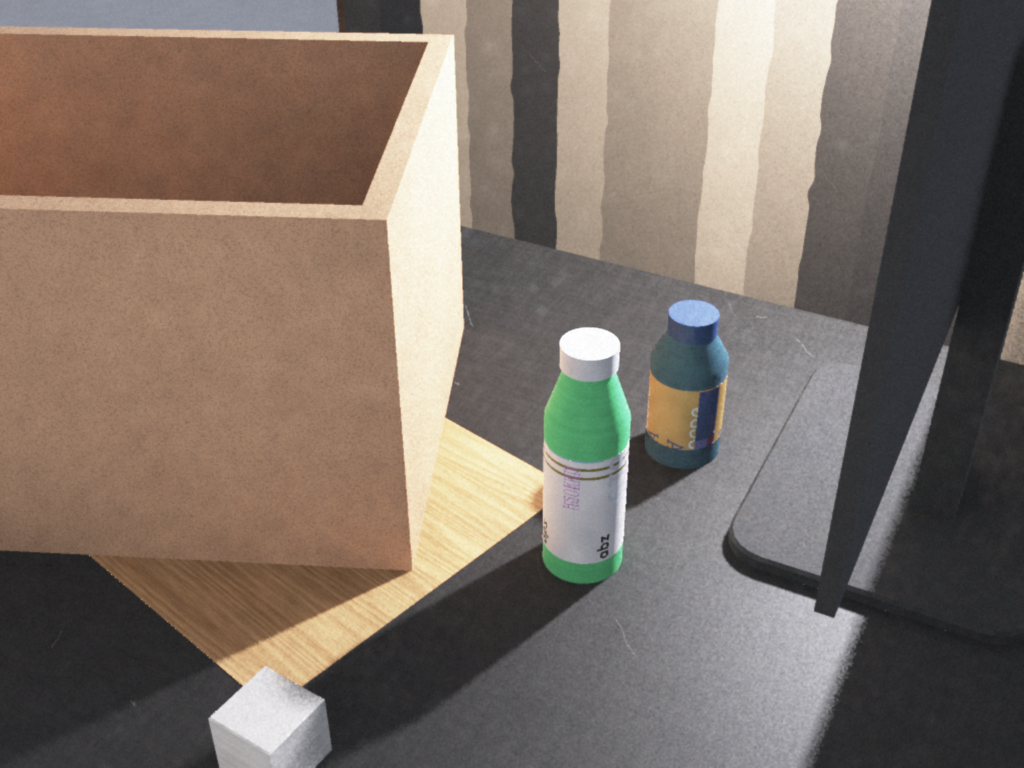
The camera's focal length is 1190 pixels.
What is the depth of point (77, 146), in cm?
81.1
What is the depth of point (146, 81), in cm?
78.0
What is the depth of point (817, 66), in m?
1.04
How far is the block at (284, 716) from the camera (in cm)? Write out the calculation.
True span ≈ 5.2 cm
Edge pixels: (211, 716), (326, 716)
Apparent span = 326 − 211 = 115 px
Depth = focal length × true span ÷ apparent span = 1190 × 5.2 ÷ 115 = 53.8 cm
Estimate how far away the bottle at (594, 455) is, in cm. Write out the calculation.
True span ≈ 4.3 cm
Edge pixels: (544, 455), (627, 456)
Apparent span = √((627 − 544)² + (456 − 455)²) = 83 px
Depth = focal length × true span ÷ apparent span = 1190 × 4.3 ÷ 83 = 61.7 cm
